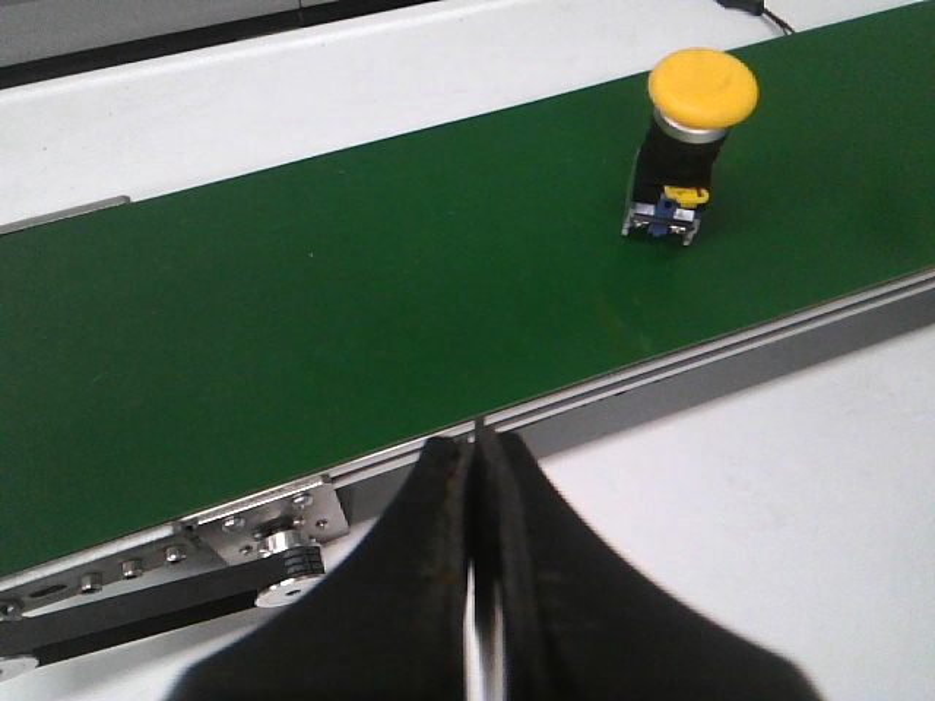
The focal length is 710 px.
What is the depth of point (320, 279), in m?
0.303
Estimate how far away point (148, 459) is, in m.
0.262
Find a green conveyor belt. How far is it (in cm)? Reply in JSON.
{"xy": [225, 339], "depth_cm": 28.8}
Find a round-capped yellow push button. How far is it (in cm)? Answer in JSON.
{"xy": [703, 88], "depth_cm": 25.5}
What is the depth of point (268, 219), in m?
0.320
